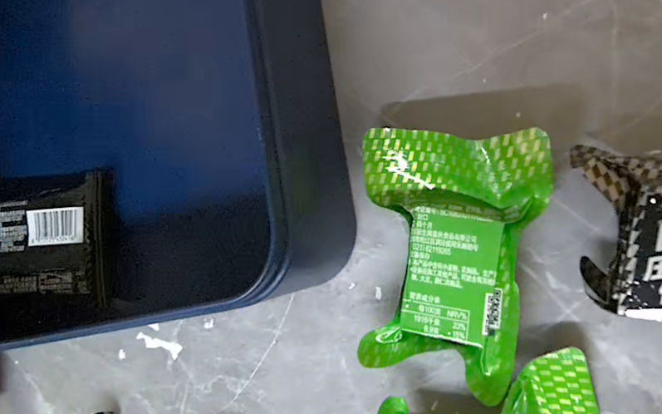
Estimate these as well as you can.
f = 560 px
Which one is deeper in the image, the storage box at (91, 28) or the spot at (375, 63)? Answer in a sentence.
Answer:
The storage box at (91, 28) is farther.
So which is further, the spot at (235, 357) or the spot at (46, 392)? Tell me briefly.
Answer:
Looks like the spot at (46, 392).
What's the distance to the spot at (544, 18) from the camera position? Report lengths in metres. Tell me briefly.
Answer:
About 0.198 m.
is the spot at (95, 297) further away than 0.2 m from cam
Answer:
Yes
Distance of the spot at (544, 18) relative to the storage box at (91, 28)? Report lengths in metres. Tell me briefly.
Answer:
Close to 0.207 m.
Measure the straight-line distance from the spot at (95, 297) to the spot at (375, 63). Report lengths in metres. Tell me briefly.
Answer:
Around 0.154 m, point to point.
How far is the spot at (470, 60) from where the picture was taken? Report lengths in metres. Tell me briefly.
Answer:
Depth: 0.208 m.
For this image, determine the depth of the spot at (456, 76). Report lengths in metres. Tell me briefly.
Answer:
Maybe 0.210 m.
